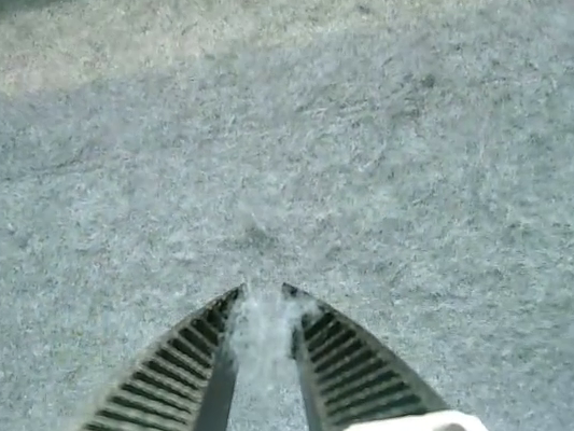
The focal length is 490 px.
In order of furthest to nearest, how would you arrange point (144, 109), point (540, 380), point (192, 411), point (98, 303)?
1. point (144, 109)
2. point (98, 303)
3. point (540, 380)
4. point (192, 411)

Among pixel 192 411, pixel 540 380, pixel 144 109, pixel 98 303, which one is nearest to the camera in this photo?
pixel 192 411

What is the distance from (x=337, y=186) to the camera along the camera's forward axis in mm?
295

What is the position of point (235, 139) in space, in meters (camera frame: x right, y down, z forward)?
(-0.033, -0.049, 0.311)

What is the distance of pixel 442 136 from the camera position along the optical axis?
0.971 ft

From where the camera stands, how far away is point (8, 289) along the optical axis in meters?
0.30

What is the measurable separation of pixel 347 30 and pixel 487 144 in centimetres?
11.5

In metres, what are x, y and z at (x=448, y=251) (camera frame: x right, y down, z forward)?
(0.092, 0.021, 0.278)

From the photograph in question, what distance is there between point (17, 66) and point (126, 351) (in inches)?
8.55

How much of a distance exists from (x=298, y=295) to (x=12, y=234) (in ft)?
0.85

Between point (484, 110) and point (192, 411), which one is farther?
point (484, 110)

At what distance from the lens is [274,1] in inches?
13.06

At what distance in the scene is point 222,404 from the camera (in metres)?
0.11

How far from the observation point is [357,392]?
94 millimetres

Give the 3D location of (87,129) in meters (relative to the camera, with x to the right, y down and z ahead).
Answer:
(-0.133, -0.057, 0.324)

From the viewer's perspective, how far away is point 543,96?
295mm

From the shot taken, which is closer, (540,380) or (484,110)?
(540,380)

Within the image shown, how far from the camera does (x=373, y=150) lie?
0.30m

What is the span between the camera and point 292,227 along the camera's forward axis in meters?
0.29

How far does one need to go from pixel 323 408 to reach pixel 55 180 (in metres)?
0.28

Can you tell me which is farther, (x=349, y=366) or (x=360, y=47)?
(x=360, y=47)

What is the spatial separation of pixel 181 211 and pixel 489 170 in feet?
0.61

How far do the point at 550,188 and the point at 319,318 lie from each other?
220 millimetres
